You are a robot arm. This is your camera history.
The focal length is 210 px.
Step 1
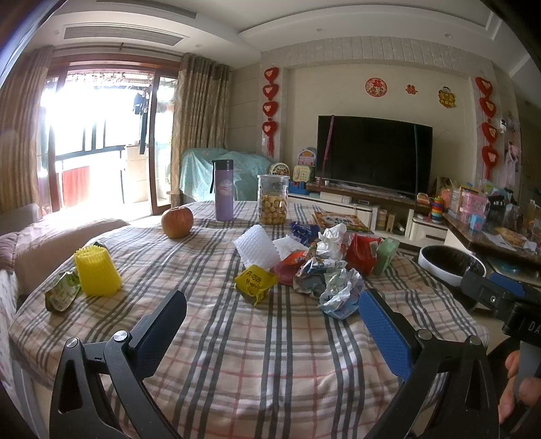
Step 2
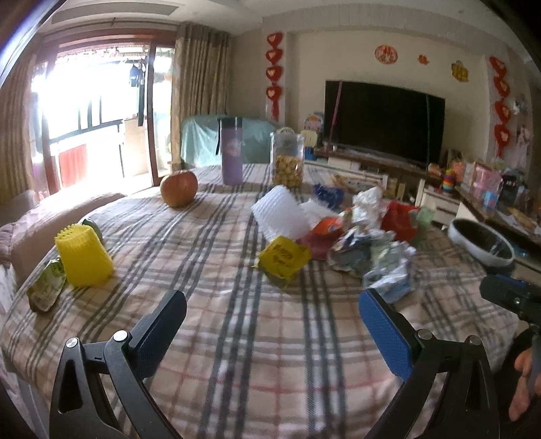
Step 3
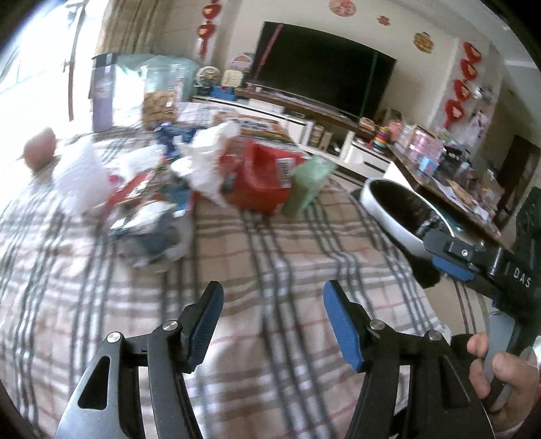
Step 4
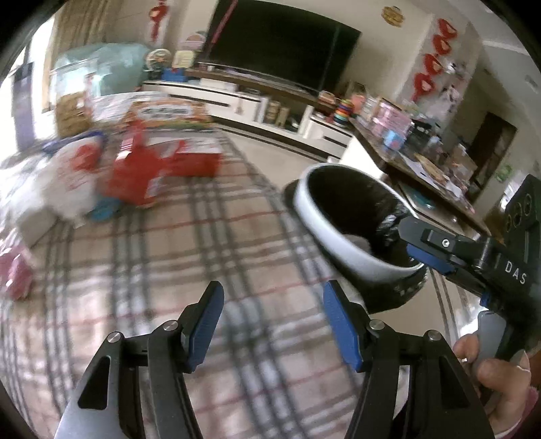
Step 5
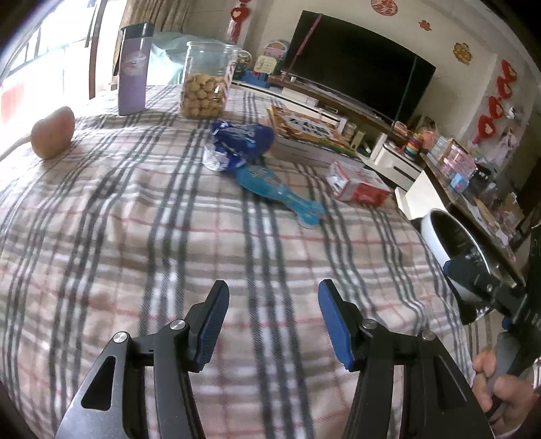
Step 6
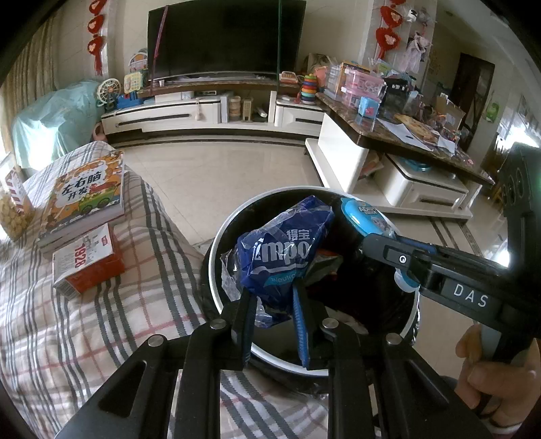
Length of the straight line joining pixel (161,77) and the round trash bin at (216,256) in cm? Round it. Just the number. 179
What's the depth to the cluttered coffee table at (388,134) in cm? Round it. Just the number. 68
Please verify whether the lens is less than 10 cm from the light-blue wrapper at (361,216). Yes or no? No
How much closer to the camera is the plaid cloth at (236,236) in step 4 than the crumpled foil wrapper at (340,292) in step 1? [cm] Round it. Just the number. 7
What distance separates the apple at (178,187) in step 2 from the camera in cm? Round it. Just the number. 42
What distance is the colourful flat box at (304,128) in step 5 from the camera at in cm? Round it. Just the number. 34
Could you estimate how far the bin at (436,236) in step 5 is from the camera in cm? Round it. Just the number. 24
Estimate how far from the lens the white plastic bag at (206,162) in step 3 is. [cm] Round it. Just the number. 19
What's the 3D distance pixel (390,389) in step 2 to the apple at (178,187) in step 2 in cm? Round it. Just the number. 49
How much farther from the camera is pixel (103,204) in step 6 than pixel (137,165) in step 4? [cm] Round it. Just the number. 7
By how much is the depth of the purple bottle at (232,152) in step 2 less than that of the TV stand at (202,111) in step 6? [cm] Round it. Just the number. 75
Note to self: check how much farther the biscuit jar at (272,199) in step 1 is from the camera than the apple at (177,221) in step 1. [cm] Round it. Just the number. 13
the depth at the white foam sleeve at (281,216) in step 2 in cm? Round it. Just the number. 27
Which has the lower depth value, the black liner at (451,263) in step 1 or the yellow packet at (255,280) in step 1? yellow packet
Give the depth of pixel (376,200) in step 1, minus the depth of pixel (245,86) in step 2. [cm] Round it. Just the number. -58
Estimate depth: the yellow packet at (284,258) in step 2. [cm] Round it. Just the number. 22
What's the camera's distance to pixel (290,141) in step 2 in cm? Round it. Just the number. 51
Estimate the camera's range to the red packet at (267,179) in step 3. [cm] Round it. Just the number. 22
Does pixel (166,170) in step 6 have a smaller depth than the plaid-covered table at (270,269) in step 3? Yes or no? No
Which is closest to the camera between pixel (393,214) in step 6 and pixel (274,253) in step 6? pixel (274,253) in step 6
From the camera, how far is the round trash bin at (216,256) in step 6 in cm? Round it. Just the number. 17
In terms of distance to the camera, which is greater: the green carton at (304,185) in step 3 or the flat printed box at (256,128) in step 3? flat printed box
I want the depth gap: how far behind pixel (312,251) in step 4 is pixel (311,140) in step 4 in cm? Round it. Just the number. 134
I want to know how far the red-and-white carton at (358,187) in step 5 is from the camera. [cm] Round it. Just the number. 24
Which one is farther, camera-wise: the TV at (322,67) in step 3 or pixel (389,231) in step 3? TV at (322,67) in step 3
